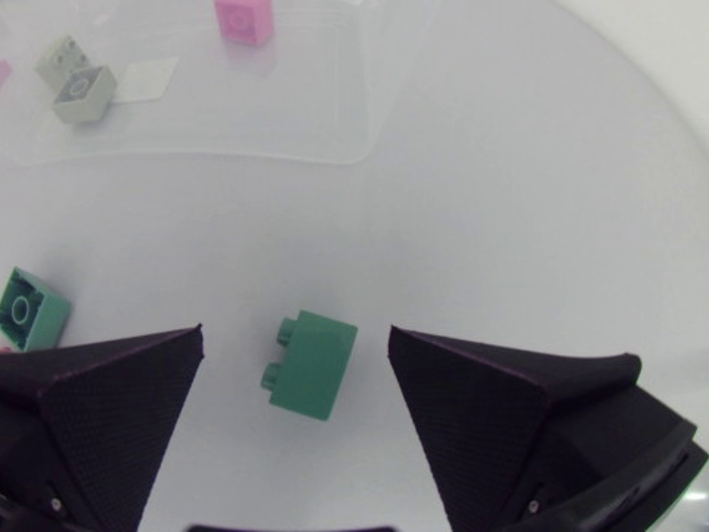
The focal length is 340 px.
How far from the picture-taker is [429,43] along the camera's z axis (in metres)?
0.198

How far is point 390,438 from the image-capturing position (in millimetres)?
124

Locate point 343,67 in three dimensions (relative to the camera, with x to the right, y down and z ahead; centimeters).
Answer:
(-0.3, -11.9, 17.8)

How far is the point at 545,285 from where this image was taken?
0.154 m

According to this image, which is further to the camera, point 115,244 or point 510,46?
point 510,46

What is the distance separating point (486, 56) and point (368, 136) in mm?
137

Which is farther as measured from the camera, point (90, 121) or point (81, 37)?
point (81, 37)

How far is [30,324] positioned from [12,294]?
0.021 m

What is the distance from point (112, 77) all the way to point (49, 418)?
208mm

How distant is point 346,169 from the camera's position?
15.6 centimetres

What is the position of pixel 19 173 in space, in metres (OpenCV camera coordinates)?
(-0.213, -0.058, 0.129)

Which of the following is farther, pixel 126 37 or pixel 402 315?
pixel 126 37

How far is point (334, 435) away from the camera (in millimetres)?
122

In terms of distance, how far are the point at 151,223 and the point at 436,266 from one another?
0.133m

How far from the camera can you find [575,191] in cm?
17.7

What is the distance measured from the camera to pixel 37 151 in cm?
13.5

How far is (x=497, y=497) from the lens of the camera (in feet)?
0.174

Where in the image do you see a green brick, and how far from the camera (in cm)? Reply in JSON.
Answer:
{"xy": [310, 364], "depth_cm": 10.0}
